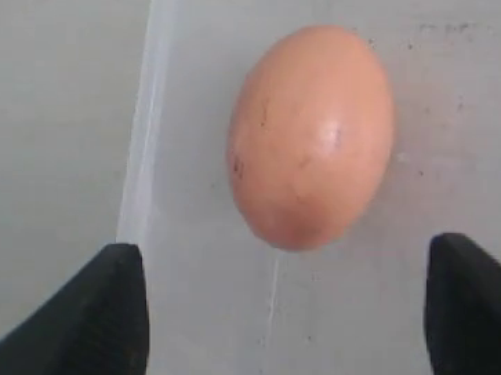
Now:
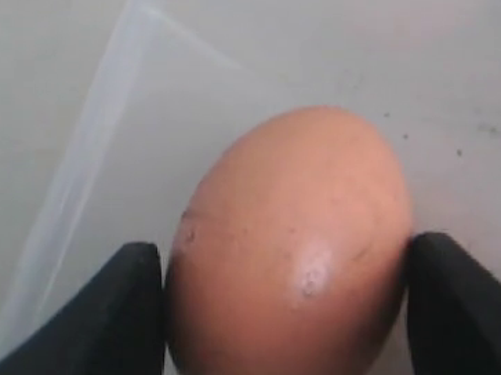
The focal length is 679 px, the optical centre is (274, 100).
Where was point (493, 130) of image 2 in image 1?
[430, 27]
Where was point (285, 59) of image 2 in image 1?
[263, 4]
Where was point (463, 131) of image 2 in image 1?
[409, 32]
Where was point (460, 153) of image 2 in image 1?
[411, 48]
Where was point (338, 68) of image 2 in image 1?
[308, 2]
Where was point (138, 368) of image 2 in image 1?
on the gripper
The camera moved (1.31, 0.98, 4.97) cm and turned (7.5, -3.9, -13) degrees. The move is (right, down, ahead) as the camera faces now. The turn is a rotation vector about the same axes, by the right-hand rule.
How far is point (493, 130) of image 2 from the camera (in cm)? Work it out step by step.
Same point in image 1: (430, 27)
Lens distortion: small
Corrected for the turn = (430, 27) rotated by (-7.5, 3.9, 13) degrees = (481, 158)
Parallax in y = 158 − 130 = 28 px
Pixels from centre = 158 − 100 = 58 px
Depth = (focal length × move down − pixels from centre × move ahead) / parallax = (679 × 0.98 − 58 × 4.97) / 28 = (665.42 − 288.26) / 28 = 377.16 / 28 = 13.5 cm
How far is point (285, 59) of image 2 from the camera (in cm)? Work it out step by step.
Same point in image 1: (263, 4)
Lens distortion: small
Corrected for the turn = (263, 4) rotated by (-7.5, 3.9, 13) degrees = (321, 98)
Parallax in y = 98 − 59 = 39 px
Pixels from centre = 98 − 100 = -2 px
Depth = (focal length × move down − pixels from centre × move ahead) / parallax = (679 × 0.98 − (-2) × 4.97) / 39 = (665.42 − (-9.94)) / 39 = 675.36 / 39 = 17.3 cm
